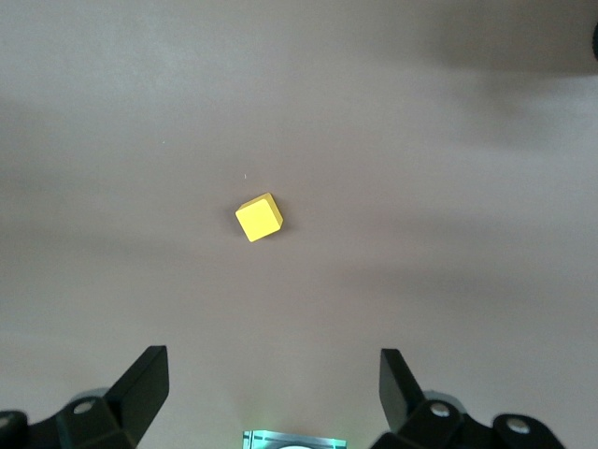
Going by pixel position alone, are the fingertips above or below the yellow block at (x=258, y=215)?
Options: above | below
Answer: below
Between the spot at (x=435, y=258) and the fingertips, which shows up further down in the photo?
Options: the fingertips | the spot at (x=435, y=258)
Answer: the fingertips
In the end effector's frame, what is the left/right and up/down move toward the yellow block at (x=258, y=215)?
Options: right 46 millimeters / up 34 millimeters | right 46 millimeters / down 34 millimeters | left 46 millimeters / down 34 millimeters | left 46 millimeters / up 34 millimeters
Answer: left 46 millimeters / up 34 millimeters
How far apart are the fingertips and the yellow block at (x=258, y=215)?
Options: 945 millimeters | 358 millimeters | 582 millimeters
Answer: 358 millimeters
